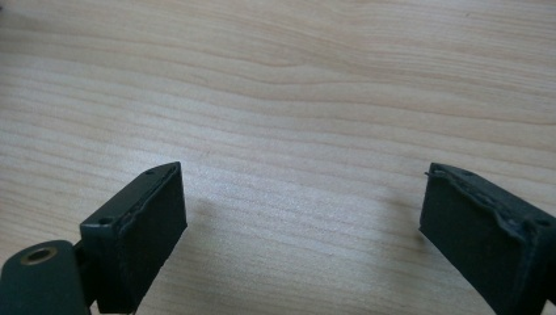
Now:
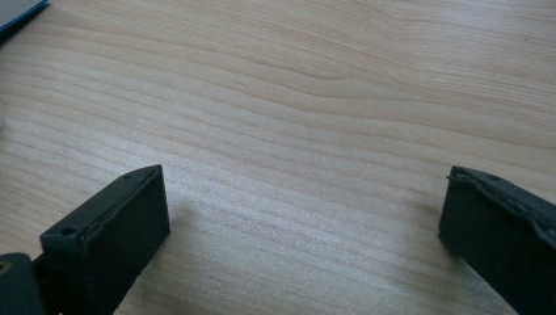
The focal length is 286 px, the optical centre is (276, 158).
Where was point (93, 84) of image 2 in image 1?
[57, 88]
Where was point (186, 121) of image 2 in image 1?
[150, 118]
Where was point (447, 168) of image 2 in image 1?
[392, 143]
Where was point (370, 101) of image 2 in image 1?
[322, 85]
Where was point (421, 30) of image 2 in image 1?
[370, 11]
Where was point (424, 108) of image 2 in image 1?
[371, 88]
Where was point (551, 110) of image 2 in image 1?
[485, 82]
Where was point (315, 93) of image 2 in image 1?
[270, 82]
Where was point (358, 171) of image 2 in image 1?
[311, 152]
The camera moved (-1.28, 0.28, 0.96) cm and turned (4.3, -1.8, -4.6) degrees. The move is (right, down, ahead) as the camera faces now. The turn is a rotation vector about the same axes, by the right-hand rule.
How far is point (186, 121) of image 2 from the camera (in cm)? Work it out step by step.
Match in image 1: (150, 118)
Lens distortion: small
Corrected for the turn = (150, 118) rotated by (-4.3, 1.8, 4.6) degrees = (164, 131)
Shift in x = 164 - 186 = -22 px
Pixels from centre = 164 - 276 = -112 px
Depth = (focal length * move right - pixels from centre * move ahead) / shift = (286 * (-1.28) - (-112) * 0.96) / (-22) = (-366.08 - (-107.52)) / (-22) = -258.56 / (-22) = 11.8 cm
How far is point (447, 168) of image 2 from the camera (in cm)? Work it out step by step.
Match in image 1: (392, 143)
Lens distortion: small
Corrected for the turn = (392, 143) rotated by (-4.3, 1.8, 4.6) degrees = (403, 174)
Shift in x = 403 - 447 = -44 px
Pixels from centre = 403 - 276 = 127 px
Depth = (focal length * move right - pixels from centre * move ahead) / shift = (286 * (-1.28) - 127 * 0.96) / (-44) = (-366.08 - 121.92) / (-44) = -488 / (-44) = 11.1 cm
